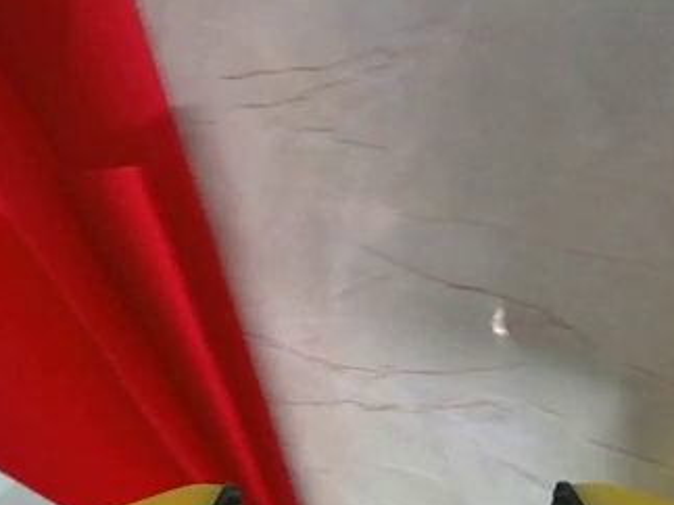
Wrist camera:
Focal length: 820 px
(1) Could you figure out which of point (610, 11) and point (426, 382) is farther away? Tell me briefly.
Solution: Of point (610, 11) and point (426, 382), the more remote from the camera is point (426, 382).
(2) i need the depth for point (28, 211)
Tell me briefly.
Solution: The z-distance from the camera to point (28, 211) is 0.133 m.
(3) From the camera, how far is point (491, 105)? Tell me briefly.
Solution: Point (491, 105) has a depth from the camera of 0.092 m.
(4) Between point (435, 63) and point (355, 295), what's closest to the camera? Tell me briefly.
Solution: Between point (435, 63) and point (355, 295), the one closer to the camera is point (435, 63).
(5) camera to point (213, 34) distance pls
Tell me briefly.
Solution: Looking through the camera, point (213, 34) is about 0.117 m away.
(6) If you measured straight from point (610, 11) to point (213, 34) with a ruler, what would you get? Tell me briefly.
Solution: Going straight from point (610, 11) to point (213, 34) covers 0.059 m.
